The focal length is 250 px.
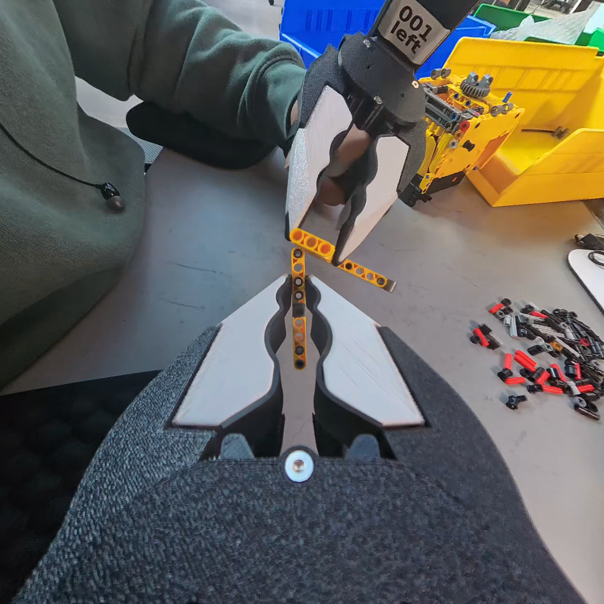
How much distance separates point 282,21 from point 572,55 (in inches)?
17.56

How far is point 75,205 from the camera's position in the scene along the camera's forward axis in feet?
0.589

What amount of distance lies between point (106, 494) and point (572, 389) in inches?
11.89

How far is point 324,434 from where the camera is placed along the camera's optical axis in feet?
0.553

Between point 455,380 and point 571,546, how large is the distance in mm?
107

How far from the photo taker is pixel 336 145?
16.9 centimetres

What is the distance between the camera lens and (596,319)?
25.3cm

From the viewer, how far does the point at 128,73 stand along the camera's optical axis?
284 mm

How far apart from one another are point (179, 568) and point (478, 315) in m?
0.272

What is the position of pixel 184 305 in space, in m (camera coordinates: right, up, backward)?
(-0.094, -0.003, -0.204)

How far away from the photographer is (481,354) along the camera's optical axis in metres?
0.216

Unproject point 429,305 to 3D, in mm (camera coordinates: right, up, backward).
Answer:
(119, -4, -236)

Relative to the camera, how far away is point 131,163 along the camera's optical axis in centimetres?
25.3

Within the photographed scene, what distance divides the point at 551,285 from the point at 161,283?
388mm

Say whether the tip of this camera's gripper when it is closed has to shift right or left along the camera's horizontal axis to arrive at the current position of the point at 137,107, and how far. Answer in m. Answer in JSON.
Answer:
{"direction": "left", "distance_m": 0.206}

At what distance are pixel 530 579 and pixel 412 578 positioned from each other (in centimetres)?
1.8

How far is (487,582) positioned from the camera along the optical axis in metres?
0.038

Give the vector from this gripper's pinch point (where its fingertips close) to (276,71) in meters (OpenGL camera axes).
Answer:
(-0.024, 0.197, -0.080)

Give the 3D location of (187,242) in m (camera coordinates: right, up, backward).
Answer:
(-0.107, 0.056, -0.238)

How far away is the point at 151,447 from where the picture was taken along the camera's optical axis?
0.058 metres

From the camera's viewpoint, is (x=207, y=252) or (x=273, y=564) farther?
(x=207, y=252)

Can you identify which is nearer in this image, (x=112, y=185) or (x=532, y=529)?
(x=532, y=529)

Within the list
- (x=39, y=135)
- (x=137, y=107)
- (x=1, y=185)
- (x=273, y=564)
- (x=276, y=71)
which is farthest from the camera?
(x=137, y=107)

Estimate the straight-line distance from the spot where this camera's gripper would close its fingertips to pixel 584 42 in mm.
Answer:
929

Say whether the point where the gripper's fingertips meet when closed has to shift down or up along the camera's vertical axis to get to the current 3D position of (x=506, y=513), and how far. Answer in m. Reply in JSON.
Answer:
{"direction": "down", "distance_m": 0.055}

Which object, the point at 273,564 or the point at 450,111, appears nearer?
the point at 273,564

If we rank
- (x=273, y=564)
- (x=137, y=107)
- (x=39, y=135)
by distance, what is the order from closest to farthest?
(x=273, y=564) < (x=39, y=135) < (x=137, y=107)
